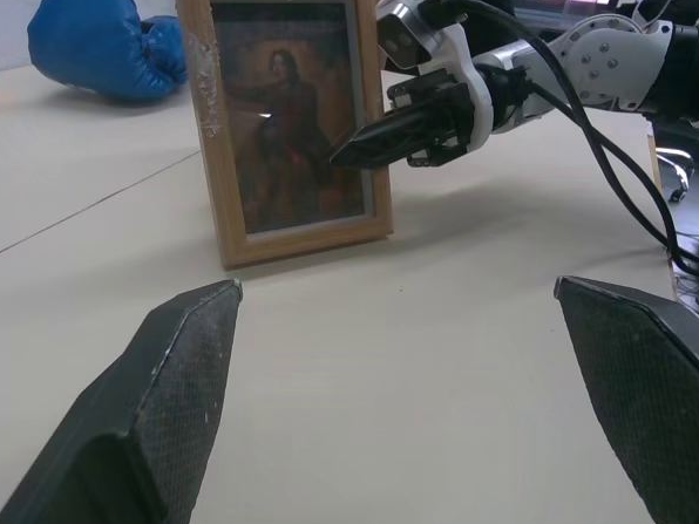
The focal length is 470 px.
the point at <128, 25> camera range: 48.5 centimeters
the point at <168, 55> camera range: 50.3 centimeters
the point at <649, 437> camera range: 7.0 centimeters
